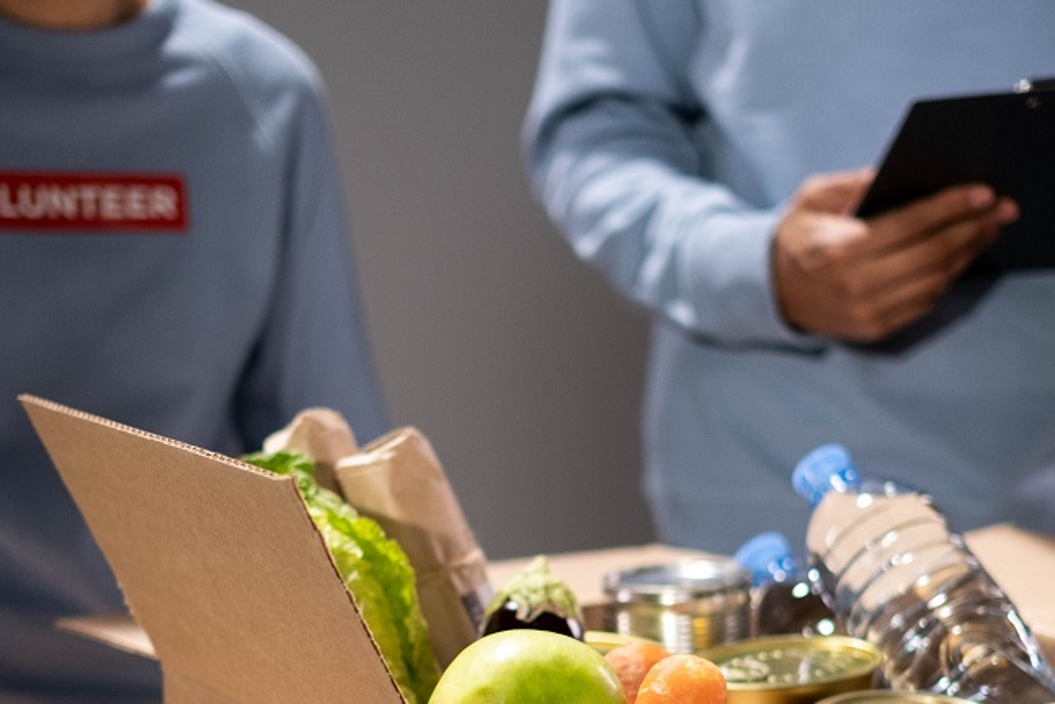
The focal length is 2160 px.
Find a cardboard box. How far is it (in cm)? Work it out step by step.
Location: (502, 570)
Opposite edges: (64, 628), (703, 552)
Apparent size = sqrt((703 - 64)^2 + (628 - 552)^2) = 644 px
True size: about 35.0 cm
Depth = focal length * true size / apparent size = 2160 * 35.0 / 644 = 117.4 cm
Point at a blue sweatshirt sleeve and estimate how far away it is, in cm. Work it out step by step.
Location: (307, 278)
Opposite edges: (296, 49), (312, 404)
Apparent size = sqrt((312 - 296)^2 + (404 - 49)^2) = 355 px
True size: about 23.4 cm
Depth = focal length * true size / apparent size = 2160 * 23.4 / 355 = 142.4 cm
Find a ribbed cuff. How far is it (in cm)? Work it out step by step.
Location: (738, 283)
Opposite edges: (711, 216), (766, 345)
Apparent size = sqrt((766 - 711)^2 + (345 - 216)^2) = 140 px
True size: about 9.9 cm
Depth = focal length * true size / apparent size = 2160 * 9.9 / 140 = 152.7 cm
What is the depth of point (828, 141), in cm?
160.3
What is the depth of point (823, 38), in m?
1.585
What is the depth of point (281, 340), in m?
1.408
